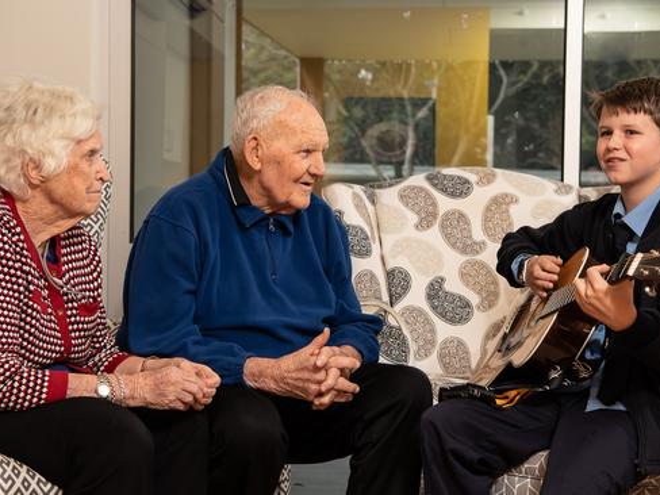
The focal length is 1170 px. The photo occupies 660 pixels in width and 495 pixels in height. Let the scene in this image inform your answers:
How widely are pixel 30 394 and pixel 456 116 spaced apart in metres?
2.60

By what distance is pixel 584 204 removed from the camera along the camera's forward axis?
3033 millimetres

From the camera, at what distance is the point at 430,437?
8.49ft

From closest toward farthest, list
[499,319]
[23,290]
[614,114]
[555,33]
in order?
1. [23,290]
2. [614,114]
3. [499,319]
4. [555,33]

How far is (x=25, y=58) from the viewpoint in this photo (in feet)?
13.0

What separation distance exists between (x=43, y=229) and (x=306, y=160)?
67 centimetres

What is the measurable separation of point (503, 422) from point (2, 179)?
121 cm

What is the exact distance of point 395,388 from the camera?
8.77 feet

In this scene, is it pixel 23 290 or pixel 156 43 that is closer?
pixel 23 290

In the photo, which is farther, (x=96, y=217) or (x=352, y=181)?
(x=352, y=181)

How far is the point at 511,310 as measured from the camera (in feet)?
10.4

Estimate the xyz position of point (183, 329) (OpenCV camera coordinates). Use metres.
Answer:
(-0.33, 0.18, 2.62)

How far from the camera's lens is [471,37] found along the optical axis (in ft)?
14.5

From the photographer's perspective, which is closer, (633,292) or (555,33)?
(633,292)

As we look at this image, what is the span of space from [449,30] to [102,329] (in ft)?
7.51

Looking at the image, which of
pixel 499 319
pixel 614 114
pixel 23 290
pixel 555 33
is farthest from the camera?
pixel 555 33

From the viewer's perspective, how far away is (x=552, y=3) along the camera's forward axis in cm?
436

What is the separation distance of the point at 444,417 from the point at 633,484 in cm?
43

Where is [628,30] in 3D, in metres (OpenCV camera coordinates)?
(1.11, -0.81, 4.39)

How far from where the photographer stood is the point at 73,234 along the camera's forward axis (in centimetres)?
254

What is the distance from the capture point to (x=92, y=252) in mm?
2586

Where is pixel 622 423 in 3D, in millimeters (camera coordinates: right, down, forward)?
(631, 380, 2529)

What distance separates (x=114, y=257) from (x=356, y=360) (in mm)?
1626
